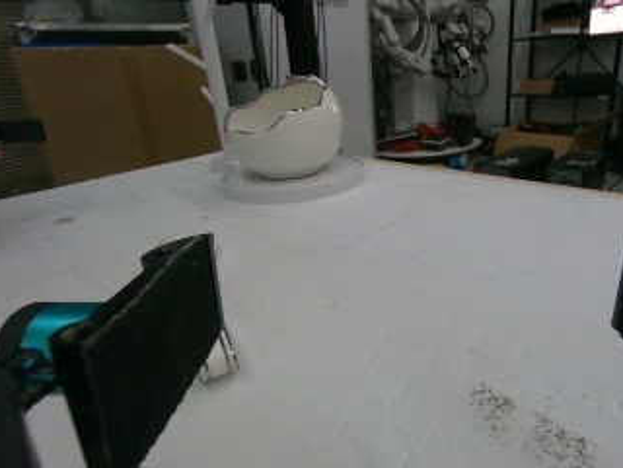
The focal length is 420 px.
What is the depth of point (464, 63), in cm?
287.4
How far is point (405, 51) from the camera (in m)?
2.758
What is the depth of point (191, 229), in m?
0.386
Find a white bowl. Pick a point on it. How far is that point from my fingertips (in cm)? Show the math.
Where the fingertips would meet: at (404, 258), depth ≈ 11.2 cm
White bowl: at (285, 129), depth ≈ 42.1 cm
Ahead = object depth - fingertip depth = 42.1 - 11.2 = 30.9 cm
Right of the fingertips ≈ -9.5 cm
Down from the fingertips ≈ -11.0 cm
Distance = √(ahead² + right² + down²) = √(30.9² + (-9.5)² + (-11.0)²) = 34.1 cm
